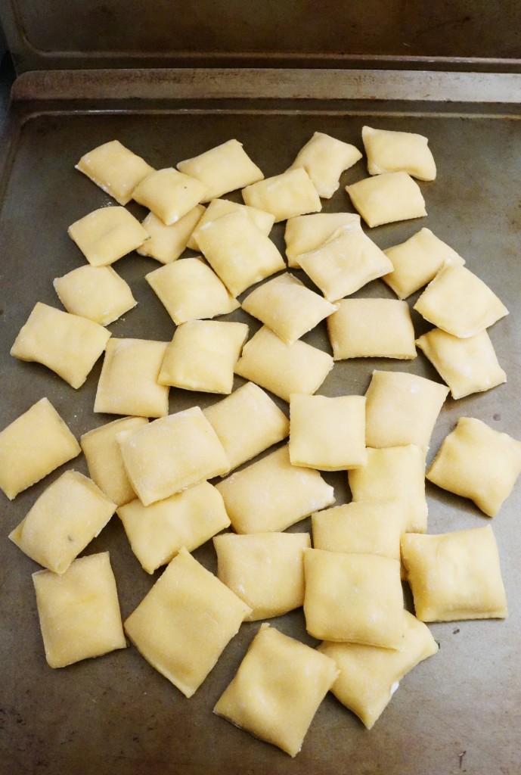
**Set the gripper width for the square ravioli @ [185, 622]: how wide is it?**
4 cm

